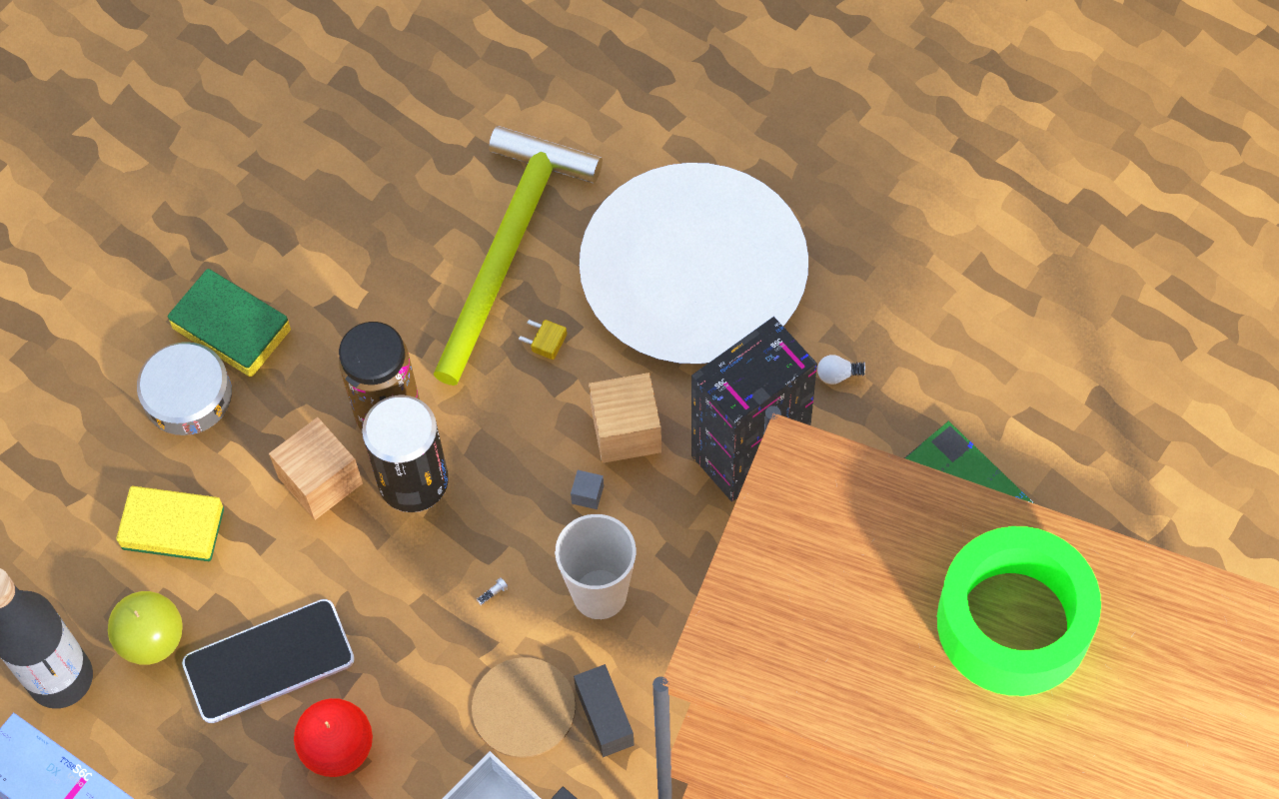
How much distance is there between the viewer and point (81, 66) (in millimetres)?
2420

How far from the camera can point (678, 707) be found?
211.2 centimetres

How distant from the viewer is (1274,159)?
2344 mm

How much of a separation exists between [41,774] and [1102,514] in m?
0.980

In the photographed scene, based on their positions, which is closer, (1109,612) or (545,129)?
(1109,612)

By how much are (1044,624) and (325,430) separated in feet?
2.512

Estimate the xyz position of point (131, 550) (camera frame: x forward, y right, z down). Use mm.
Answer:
(2186, -468, 140)

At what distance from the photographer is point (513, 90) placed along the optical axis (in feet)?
7.863

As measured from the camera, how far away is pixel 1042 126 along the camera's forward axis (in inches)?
93.13

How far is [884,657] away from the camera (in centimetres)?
168.0

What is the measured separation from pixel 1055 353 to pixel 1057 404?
0.180 feet

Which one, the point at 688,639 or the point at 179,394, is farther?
the point at 179,394

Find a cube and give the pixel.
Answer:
(587, 489)

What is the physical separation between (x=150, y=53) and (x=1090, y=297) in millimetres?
979

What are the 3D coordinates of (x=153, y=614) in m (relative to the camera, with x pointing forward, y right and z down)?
(2.098, -0.430, 0.191)

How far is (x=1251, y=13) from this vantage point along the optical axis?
241.8cm

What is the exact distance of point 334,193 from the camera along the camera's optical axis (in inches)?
92.47

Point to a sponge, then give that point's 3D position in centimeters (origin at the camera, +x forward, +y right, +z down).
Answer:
(229, 322), at (226.0, -39.1, -7.4)

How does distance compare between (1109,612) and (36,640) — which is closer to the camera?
(1109,612)
